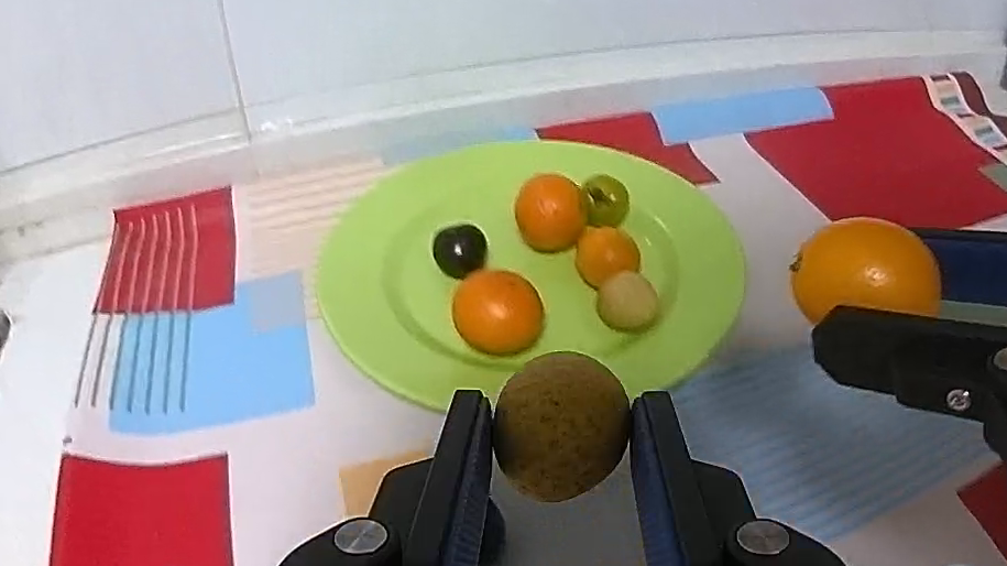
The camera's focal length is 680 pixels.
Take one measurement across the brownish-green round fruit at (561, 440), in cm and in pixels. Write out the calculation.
True size ≈ 2.8 cm
Opposite edges: (559, 503), (565, 351)
Size in the image = √((565 − 559)² + (503 − 351)²) = 152 px
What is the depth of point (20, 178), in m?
0.35
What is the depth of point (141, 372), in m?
0.29
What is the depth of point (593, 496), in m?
0.25
